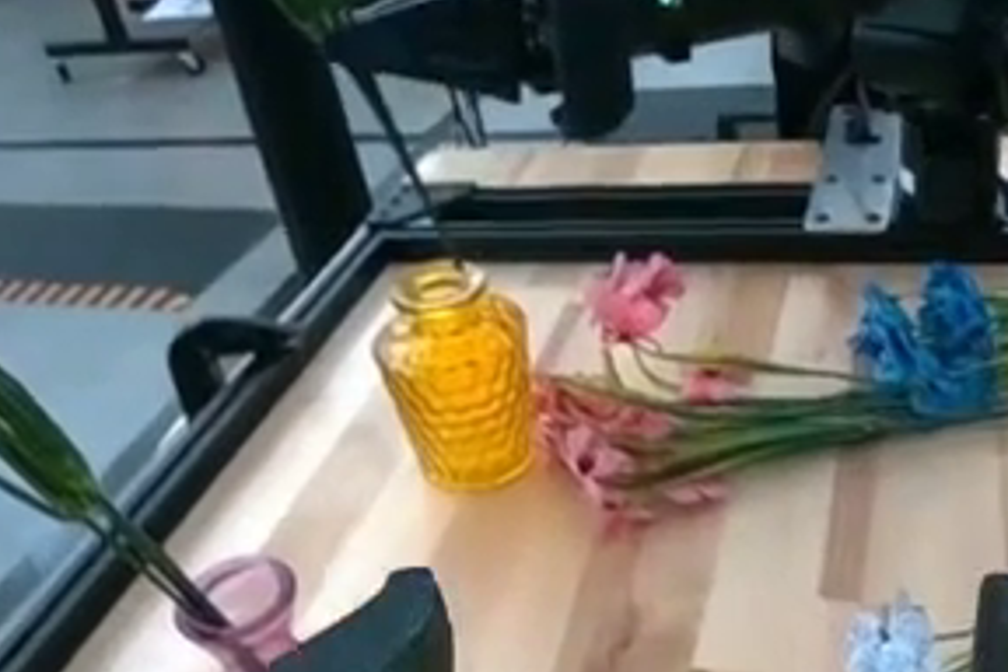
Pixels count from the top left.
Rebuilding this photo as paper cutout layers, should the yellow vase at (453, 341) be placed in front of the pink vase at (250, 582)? no
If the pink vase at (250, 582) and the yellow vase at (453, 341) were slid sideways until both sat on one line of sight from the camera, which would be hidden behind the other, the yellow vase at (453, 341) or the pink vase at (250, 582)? the yellow vase
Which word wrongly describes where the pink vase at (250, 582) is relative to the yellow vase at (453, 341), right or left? right
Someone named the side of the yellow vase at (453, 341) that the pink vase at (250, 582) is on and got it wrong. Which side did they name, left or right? right
